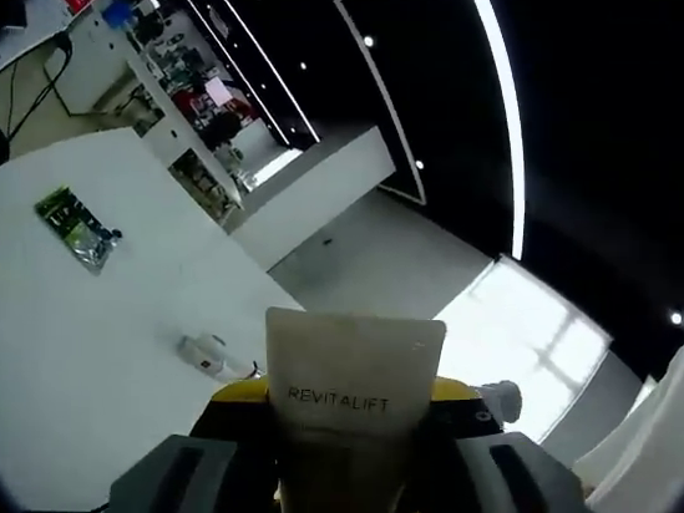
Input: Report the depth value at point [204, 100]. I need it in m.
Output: About 3.715 m.
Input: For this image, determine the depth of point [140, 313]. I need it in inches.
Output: It's 12.4 in away.
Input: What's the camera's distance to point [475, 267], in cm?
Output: I'd estimate 274.2 cm.
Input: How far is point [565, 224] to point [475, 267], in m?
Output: It comes to 1.180 m.
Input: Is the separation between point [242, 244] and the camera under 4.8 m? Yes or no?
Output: yes
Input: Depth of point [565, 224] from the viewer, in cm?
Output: Around 178.7 cm.
